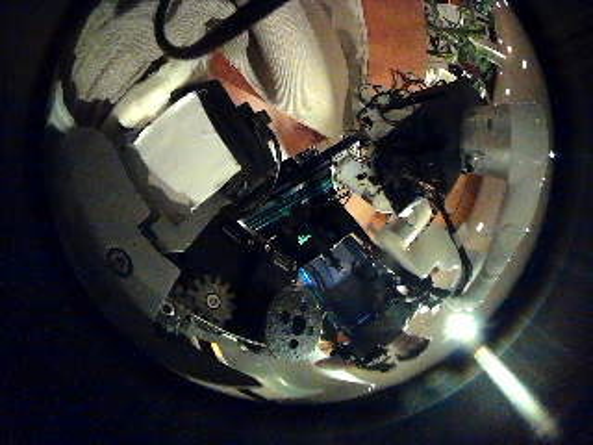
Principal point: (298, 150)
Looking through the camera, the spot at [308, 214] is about 49.2 centimeters away.
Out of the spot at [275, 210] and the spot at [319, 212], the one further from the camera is the spot at [319, 212].
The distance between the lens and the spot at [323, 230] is 41.0 centimeters.
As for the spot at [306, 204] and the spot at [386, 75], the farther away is the spot at [306, 204].
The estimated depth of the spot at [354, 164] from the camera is 44.2 centimeters.
